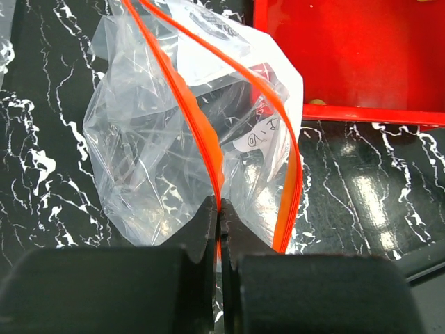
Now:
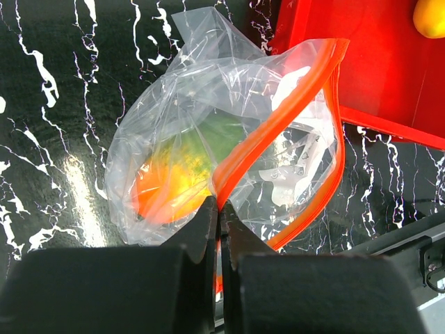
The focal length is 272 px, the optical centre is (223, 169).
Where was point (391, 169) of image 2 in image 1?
[432, 161]
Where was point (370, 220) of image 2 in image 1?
[420, 223]
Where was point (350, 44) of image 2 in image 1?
[341, 46]
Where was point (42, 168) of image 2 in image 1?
[83, 208]
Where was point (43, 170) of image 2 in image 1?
[84, 209]
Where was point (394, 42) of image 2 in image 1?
[395, 29]
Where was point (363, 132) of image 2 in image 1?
[382, 127]
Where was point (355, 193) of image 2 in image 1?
[389, 194]
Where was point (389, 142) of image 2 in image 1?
[420, 132]
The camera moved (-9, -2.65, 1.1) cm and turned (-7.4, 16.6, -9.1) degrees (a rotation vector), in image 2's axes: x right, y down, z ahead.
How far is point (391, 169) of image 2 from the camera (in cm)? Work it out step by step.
Same point in image 1: (432, 161)
Lens distortion: small
With the camera's turn undone = (432, 161) rotated by (7.4, -16.6, 9.1) degrees = (329, 152)
Parallax in x = 329 - 391 = -62 px
Pixels from centre = 329 - 223 = 106 px
Depth = (focal length × move right - pixels from centre × move ahead) / parallax = (272 × (-9) - 106 × 1.1) / (-62) = (-2448 - 116.6) / (-62) = -2564.6 / (-62) = 41.4 cm
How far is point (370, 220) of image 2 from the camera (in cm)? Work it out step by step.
Same point in image 1: (420, 223)
Lens distortion: small
With the camera's turn undone = (420, 223) rotated by (7.4, -16.6, 9.1) degrees = (310, 202)
Parallax in x = 310 - 370 = -60 px
Pixels from centre = 310 - 223 = 87 px
Depth = (focal length × move right - pixels from centre × move ahead) / parallax = (272 × (-9) - 87 × 1.1) / (-60) = (-2448 - 95.7) / (-60) = -2543.7 / (-60) = 42.4 cm
